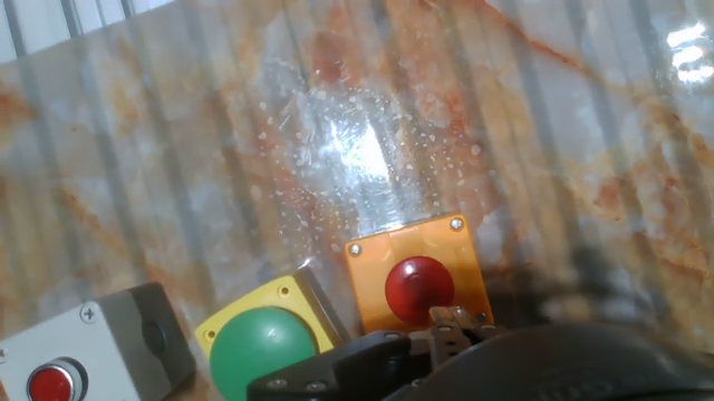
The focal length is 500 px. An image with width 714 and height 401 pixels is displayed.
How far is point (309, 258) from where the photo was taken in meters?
0.38

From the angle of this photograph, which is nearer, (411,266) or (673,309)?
(411,266)

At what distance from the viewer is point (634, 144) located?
1.213 ft

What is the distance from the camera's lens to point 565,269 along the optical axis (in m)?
0.37

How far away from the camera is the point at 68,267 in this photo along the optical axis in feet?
1.26

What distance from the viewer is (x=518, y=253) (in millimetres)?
371

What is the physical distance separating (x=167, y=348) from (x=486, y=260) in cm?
23.5

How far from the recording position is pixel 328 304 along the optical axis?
0.37 metres

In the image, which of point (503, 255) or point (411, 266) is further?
point (503, 255)

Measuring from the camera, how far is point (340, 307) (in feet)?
1.23

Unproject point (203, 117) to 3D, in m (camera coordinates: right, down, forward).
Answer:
(-0.121, -0.064, 0.381)

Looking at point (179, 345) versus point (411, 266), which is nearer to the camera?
point (411, 266)

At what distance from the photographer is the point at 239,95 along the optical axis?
380 millimetres

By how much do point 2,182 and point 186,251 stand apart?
0.502 ft

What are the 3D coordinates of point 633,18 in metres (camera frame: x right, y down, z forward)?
(0.197, -0.135, 0.371)

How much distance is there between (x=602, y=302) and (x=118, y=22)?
1.367ft

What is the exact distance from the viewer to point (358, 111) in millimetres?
376

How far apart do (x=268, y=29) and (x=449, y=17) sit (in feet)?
0.44

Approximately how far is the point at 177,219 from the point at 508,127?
0.26 metres

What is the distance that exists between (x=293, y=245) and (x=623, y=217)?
242mm

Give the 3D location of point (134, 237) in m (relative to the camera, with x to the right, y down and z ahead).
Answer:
(-0.173, 0.026, 0.382)
